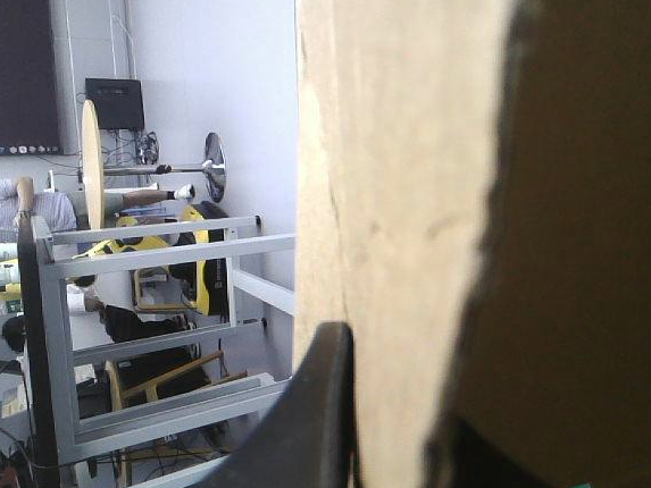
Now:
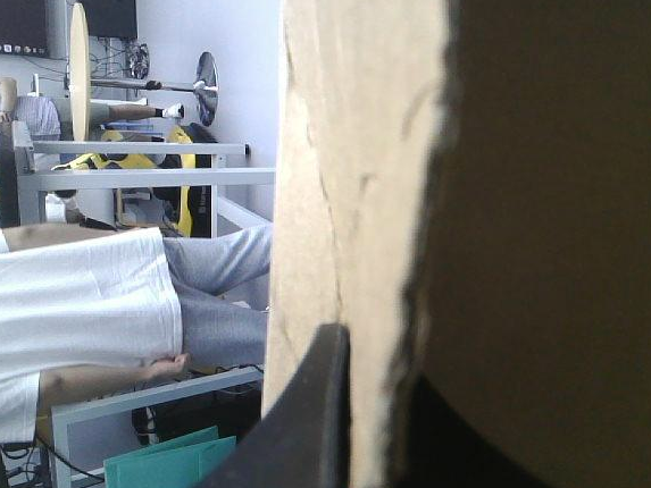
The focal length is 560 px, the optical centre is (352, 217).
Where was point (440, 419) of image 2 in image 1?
on the gripper
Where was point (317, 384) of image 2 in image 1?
on the gripper
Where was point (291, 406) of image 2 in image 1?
on the gripper
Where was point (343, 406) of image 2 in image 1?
on the gripper
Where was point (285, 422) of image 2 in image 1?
on the gripper
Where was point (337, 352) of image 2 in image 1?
on the gripper
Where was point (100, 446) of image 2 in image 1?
out of view
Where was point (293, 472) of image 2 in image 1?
on the gripper
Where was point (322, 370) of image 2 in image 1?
on the gripper
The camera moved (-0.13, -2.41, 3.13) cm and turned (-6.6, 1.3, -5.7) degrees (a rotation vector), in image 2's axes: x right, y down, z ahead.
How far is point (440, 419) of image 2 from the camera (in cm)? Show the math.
Same point in image 1: it moves with the camera, so can't triangulate
Depth by eye ≈ 7.9 cm
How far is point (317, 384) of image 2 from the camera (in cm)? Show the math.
Same point in image 1: it moves with the camera, so can't triangulate
Depth by eye ≈ 9.0 cm
